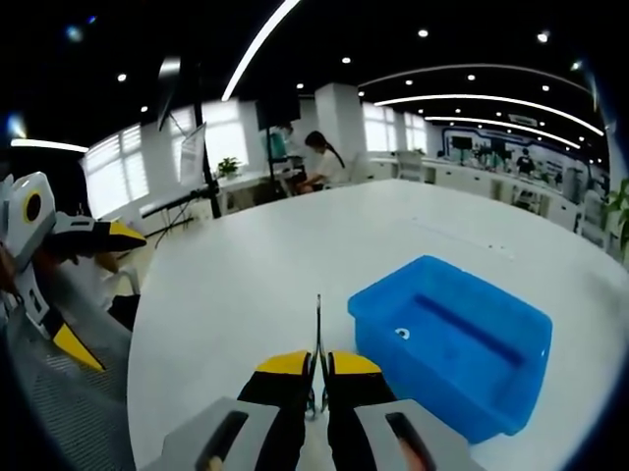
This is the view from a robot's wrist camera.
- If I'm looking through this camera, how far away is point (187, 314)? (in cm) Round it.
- roughly 23 cm
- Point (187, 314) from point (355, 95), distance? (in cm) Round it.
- roughly 478 cm
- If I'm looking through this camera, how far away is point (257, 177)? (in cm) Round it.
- roughly 208 cm
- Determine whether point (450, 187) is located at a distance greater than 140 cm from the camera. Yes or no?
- yes
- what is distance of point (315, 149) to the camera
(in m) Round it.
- roughly 2.00 m
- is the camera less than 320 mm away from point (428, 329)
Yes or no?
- yes
